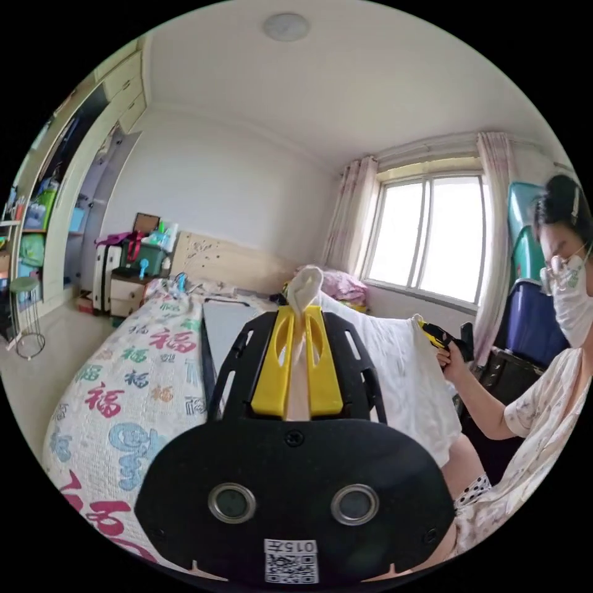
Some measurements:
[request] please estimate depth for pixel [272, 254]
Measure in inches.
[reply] Depth: 135.1 inches.
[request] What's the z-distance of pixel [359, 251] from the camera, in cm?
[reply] Approximately 300.2 centimetres.
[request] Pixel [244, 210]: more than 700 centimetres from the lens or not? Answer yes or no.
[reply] no
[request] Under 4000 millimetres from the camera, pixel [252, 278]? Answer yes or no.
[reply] yes
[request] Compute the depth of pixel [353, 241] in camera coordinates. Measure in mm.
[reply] Looks like 3007 millimetres.
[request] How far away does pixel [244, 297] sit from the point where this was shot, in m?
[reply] It's 2.915 metres away.
